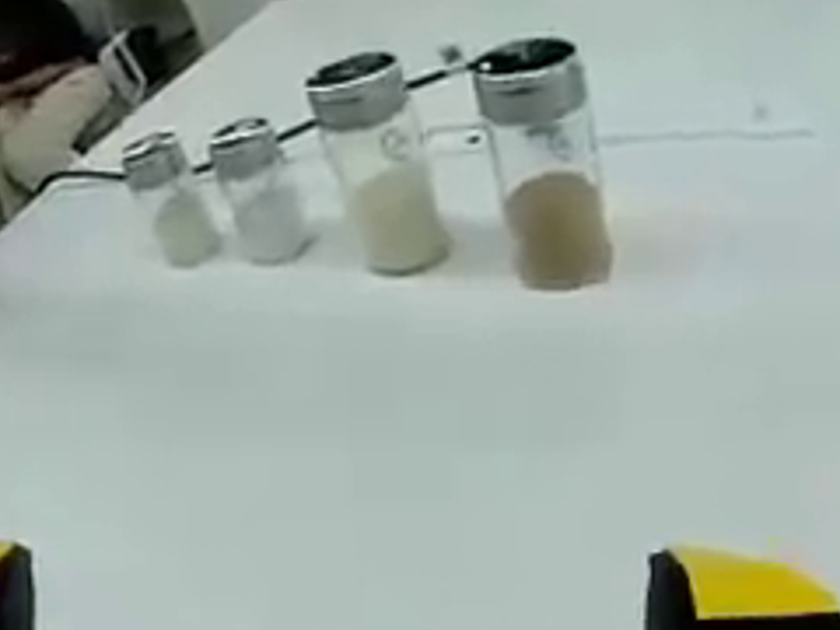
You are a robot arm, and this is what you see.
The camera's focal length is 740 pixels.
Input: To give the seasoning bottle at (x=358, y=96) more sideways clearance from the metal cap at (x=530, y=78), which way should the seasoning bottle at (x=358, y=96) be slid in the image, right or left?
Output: left
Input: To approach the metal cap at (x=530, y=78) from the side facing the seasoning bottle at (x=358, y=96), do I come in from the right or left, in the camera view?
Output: left
